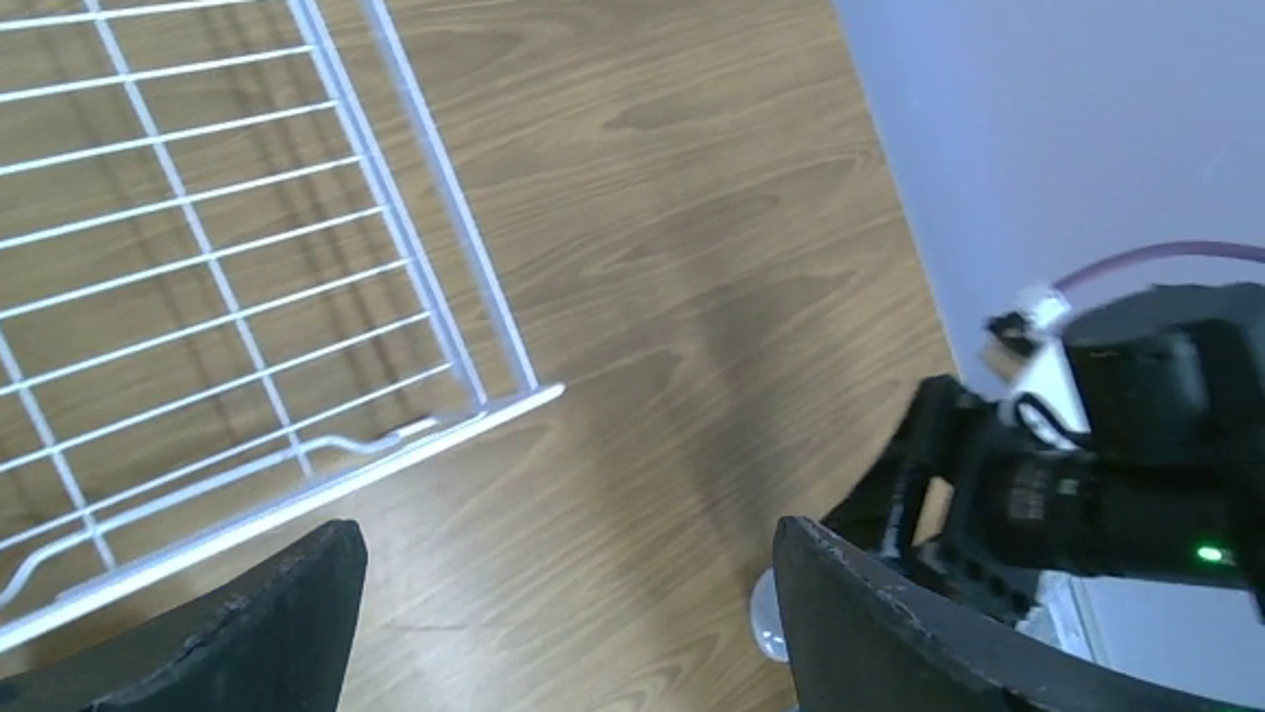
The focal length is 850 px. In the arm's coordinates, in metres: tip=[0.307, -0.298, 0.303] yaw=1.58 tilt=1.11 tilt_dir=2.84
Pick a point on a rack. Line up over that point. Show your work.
Rack: at (5, 401)
Where the gripper would land: (242, 543)
Gap right in the image ≈ -0.096 m
Gap up in the image ≈ 0.058 m
Image right, in the arm's axes = (cos(yaw), sin(yaw)) = (cos(1.58), sin(1.58)) = (-0.009, 1.000)
Image up, in the arm's axes = (-sin(yaw), cos(yaw)) = (-1.000, -0.009)
Move = gap right × image right + gap up × image up = -0.096 × (-0.009, 1.000) + 0.058 × (-1.000, -0.009) = (-0.057, -0.097) m
Target = tip + move = (0.307, -0.298) + (-0.057, -0.097) = (0.250, -0.395) m
Length of the move = √((-0.057)² + (-0.097)²) = 0.113 m
Lined up to begin with (within 0.02 m)? 0.113 ≥ 0.02, so no
